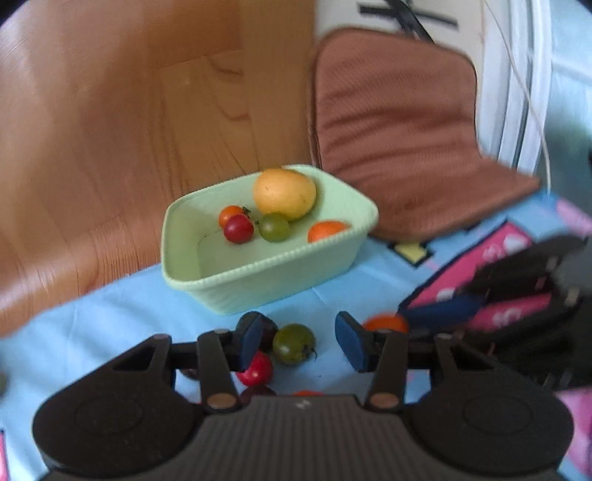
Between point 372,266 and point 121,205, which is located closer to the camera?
point 372,266

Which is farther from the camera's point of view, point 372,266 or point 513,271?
point 372,266

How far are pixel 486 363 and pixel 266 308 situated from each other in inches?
6.58

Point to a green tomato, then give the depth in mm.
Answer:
[294, 344], 160 mm

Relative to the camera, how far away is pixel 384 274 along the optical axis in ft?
0.739

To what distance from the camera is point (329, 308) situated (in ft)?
0.671

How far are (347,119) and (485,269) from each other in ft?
0.830

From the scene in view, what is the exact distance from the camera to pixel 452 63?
328mm

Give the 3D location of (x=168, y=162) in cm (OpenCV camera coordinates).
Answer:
(-14.8, -10.1, 26.6)

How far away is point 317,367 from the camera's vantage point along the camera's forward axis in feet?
0.551

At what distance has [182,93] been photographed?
224 millimetres

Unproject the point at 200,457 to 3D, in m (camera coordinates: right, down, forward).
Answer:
(-0.019, 0.038, 0.038)

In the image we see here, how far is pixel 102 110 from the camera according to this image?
188 millimetres

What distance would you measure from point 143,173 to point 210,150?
8.1 centimetres

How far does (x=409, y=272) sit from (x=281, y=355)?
0.130 m

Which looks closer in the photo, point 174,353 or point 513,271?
point 174,353

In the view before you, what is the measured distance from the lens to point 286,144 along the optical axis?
0.322 meters

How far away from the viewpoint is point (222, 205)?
0.305 metres
